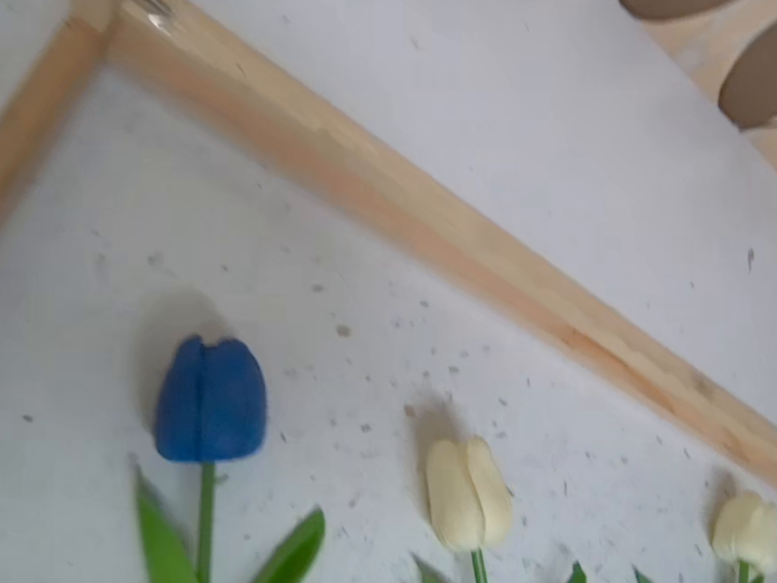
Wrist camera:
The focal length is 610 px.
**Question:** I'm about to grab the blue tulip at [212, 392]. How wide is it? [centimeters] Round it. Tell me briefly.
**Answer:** 3 centimetres wide.

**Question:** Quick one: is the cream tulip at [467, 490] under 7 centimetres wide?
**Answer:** yes

